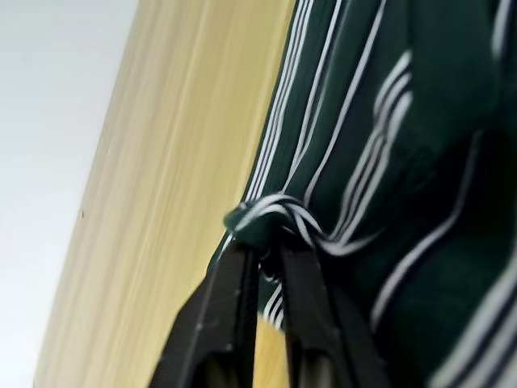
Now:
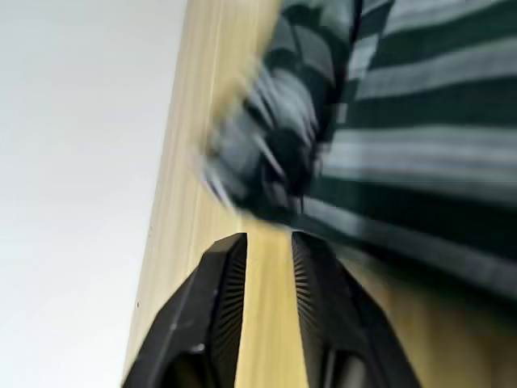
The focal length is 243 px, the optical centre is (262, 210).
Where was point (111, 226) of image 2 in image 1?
[67, 106]
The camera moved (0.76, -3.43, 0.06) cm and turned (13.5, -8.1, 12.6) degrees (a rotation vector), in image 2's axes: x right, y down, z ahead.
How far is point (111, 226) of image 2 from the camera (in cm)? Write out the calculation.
Match in image 1: (67, 106)
Lens distortion: small
Corrected for the turn = (67, 106) rotated by (-13.5, 8.1, -12.6) degrees = (116, 209)
Disparity in y = 209 - 226 = -17 px
Pixels from centre = 209 - 210 = -1 px
Depth = (focal length · move down - pixels from centre · move ahead) / disparity = (243 · (-3.43) - (-1) · 0.06) / (-17) = (-833.49 - (-0.06)) / (-17) = -833.43 / (-17) = 49.0 cm
